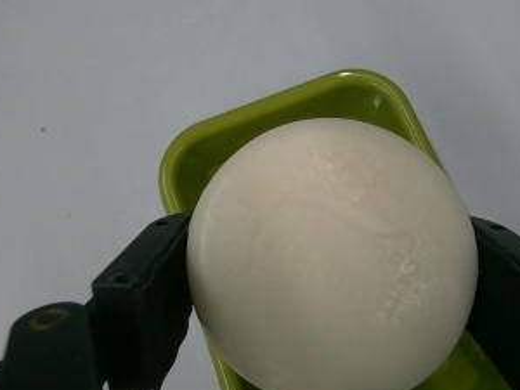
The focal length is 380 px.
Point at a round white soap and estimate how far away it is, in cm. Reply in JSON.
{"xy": [333, 252], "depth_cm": 6.6}
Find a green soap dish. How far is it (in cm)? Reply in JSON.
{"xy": [354, 94], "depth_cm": 13.8}
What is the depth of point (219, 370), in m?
0.116
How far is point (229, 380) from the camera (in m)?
0.114
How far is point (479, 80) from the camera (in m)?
0.171
